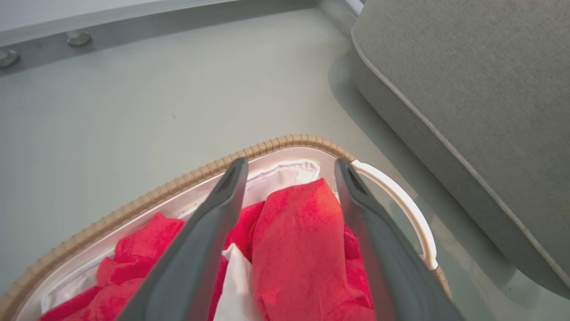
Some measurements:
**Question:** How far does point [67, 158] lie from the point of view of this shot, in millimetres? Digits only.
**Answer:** 280

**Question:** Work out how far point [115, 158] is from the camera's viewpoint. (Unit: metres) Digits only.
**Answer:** 0.296

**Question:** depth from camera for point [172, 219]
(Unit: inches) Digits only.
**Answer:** 6.3

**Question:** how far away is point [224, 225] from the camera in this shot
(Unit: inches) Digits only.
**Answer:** 3.1

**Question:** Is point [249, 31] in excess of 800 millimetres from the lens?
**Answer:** No

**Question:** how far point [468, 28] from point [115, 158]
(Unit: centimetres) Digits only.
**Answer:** 46.4

